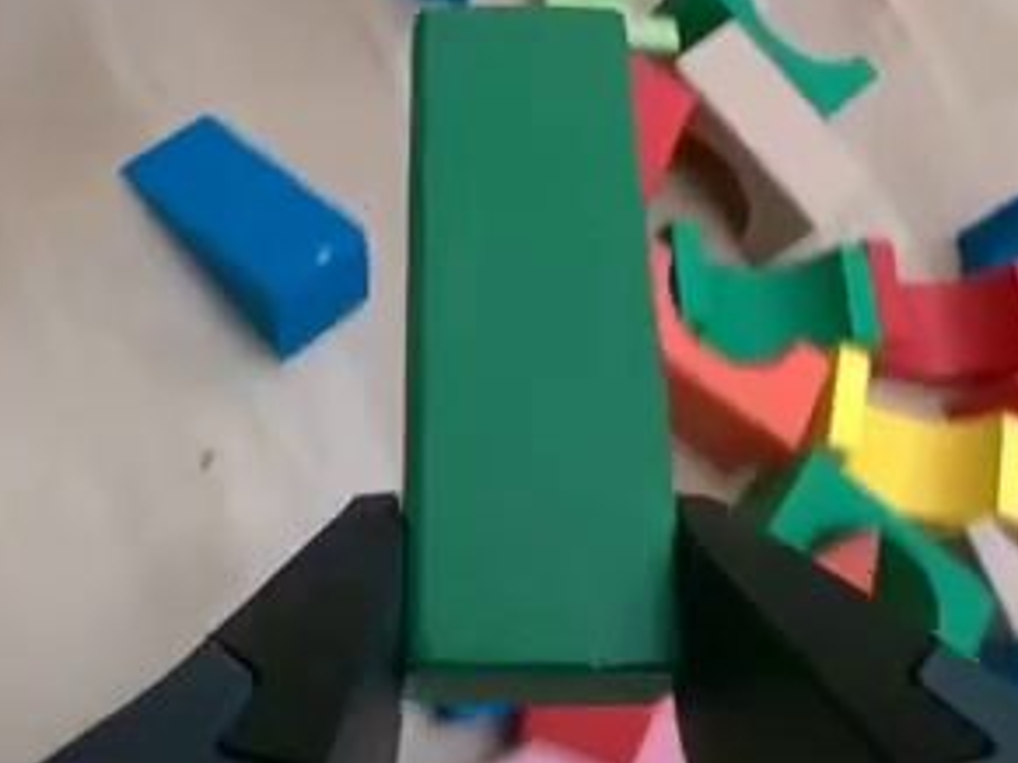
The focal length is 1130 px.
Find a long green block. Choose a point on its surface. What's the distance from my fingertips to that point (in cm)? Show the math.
Where the fingertips would meet: pixel (536, 533), depth ≈ 10.9 cm
Long green block: pixel (540, 505), depth ≈ 9.8 cm
Ahead = object depth - fingertip depth = 9.8 - 10.9 = -1.1 cm
Right of the fingertips ≈ -0.1 cm
Down from the fingertips ≈ -0.4 cm
Straight-line distance = √(ahead² + right² + down²) = √((-1.1)² + (-0.1)² + (-0.4)²) = 1.2 cm
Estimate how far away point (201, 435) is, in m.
0.268
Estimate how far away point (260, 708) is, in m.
0.064
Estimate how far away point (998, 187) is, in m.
0.375
